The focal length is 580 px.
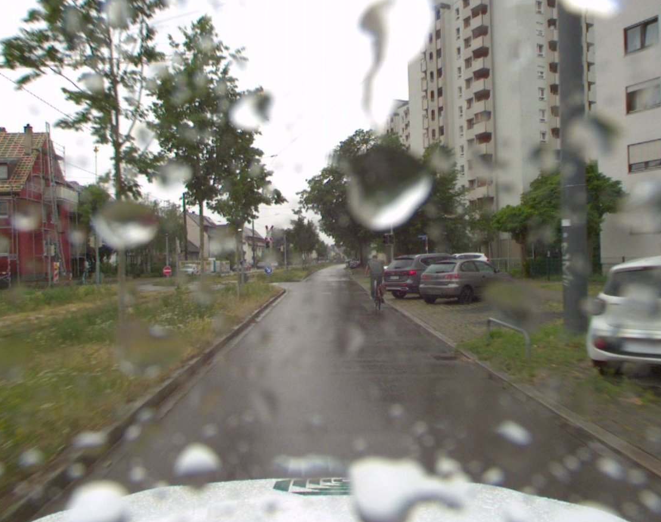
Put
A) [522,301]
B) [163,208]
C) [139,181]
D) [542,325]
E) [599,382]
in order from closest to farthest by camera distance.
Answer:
[599,382], [139,181], [542,325], [522,301], [163,208]

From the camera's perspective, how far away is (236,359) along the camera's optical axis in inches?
348

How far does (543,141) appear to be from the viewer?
70.1 meters

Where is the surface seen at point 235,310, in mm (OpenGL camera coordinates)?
(-2573, -1297, -15335)

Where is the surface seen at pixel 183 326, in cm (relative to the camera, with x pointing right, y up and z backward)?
(-278, -121, -1075)

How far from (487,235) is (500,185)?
644cm

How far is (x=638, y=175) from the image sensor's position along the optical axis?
2722cm

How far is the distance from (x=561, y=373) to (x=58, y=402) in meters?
5.91

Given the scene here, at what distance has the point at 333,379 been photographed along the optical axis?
7.40m

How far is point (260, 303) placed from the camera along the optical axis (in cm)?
1834

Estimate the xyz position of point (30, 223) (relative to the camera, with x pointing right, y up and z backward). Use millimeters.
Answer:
(-22715, 2760, -42876)

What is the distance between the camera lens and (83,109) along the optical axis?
7566mm

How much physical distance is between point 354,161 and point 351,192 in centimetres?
328

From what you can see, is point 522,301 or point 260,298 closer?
point 522,301

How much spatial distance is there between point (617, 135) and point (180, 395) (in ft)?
90.1

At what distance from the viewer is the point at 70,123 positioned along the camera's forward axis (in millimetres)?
7712

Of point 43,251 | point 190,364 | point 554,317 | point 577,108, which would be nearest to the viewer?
point 190,364

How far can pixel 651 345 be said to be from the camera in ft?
21.9

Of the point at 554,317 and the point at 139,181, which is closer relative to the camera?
the point at 139,181

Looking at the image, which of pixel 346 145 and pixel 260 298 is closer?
pixel 260 298

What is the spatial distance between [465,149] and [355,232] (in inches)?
963

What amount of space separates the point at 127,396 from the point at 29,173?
43.2 m

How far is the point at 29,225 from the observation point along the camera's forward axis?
42.6m
